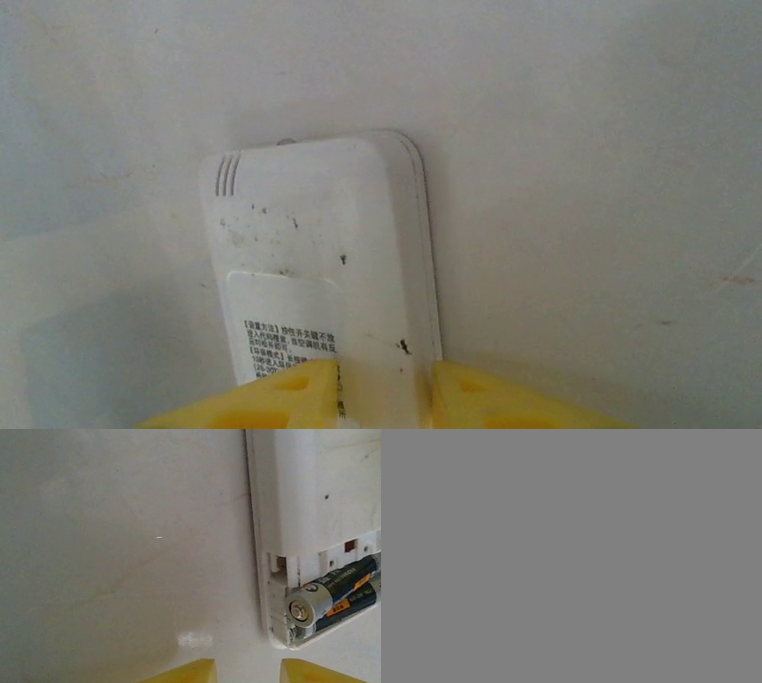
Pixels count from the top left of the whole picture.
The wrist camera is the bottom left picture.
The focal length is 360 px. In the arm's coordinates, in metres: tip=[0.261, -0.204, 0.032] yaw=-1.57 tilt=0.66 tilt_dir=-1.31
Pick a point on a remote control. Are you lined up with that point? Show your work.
Remote control: pixel (324, 462)
Where the gripper would land, going straight down: (215, 649)
Offset right in the image ~ 0.023 m
Offset up in the image ~ 0.054 m
Image right, in the arm's axes = (cos(yaw), sin(yaw)) = (cos(-1.57), sin(-1.57)) = (0.001, -1.000)
Image up, in the arm's axes = (-sin(yaw), cos(yaw)) = (1.000, 0.001)
Move = offset right * image right + offset up * image up = 0.023 * (0.001, -1.000) + 0.054 * (1.000, 0.001) = (0.054, -0.023) m
New position = tip + move = (0.261, -0.204) + (0.054, -0.023) = (0.315, -0.227) m
Distance to move = sqrt(0.054**2 + (-0.023)**2) = 0.059 m
Lined up (within 0.02 m)? 0.059 >= 0.02, so no
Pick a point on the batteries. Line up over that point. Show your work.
Batteries: pixel (337, 591)
Where the gripper would land, going straight down: (215, 649)
Offset right in the image ~ 0.031 m
Offset up in the image ~ 0.017 m
Image right, in the arm's axes = (cos(yaw), sin(yaw)) = (cos(-1.57), sin(-1.57)) = (0.001, -1.000)
Image up, in the arm's axes = (-sin(yaw), cos(yaw)) = (1.000, 0.001)
Move = offset right * image right + offset up * image up = 0.031 * (0.001, -1.000) + 0.017 * (1.000, 0.001) = (0.017, -0.031) m
New position = tip + move = (0.261, -0.204) + (0.017, -0.031) = (0.278, -0.235) m
Distance to move = sqrt(0.017**2 + (-0.031)**2) = 0.035 m
Lined up before moving (within 0.02 m)? 0.035 >= 0.02, so no
